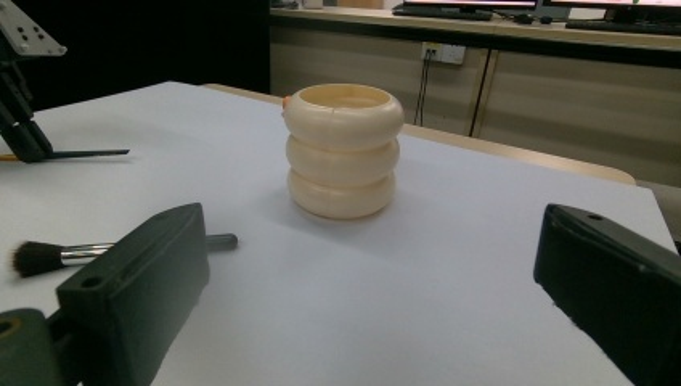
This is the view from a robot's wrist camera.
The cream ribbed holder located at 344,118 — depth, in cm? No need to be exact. 26cm
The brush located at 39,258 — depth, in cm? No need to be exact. 24cm
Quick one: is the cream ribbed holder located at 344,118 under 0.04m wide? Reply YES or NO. NO
